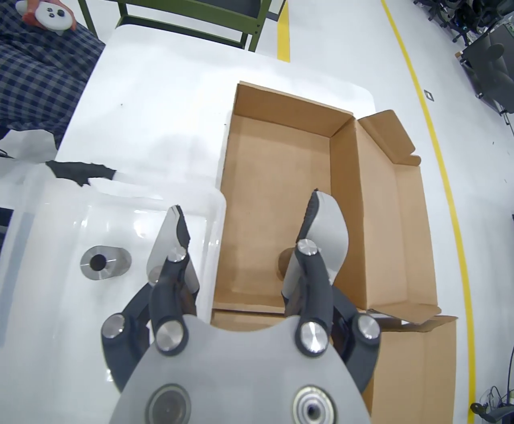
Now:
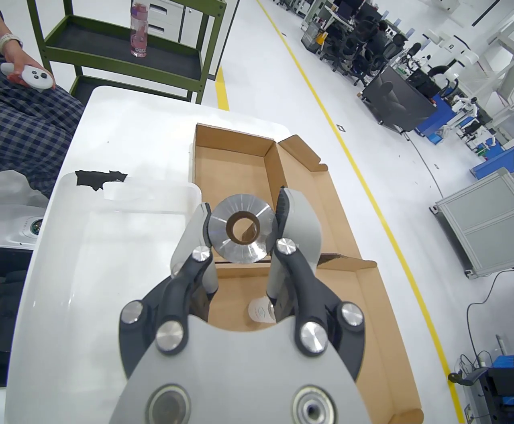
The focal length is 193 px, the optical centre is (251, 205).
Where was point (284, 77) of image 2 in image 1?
[364, 20]
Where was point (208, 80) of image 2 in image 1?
[267, 20]
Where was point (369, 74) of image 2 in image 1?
[474, 31]
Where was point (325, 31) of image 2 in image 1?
out of view
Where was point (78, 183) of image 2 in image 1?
[57, 176]
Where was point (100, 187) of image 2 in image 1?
[85, 182]
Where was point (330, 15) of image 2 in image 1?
out of view
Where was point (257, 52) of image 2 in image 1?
out of view
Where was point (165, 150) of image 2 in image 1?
[194, 119]
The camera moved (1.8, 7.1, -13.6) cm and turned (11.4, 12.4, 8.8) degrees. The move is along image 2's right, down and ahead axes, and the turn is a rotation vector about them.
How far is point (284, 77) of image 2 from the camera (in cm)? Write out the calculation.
In image 1: (364, 20)
Lens distortion: too large to triangulate
Depth by eye ≈ 248.9 cm
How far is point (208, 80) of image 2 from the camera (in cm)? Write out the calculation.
In image 1: (267, 20)
Lens distortion: too large to triangulate
Depth by eye ≈ 175.8 cm
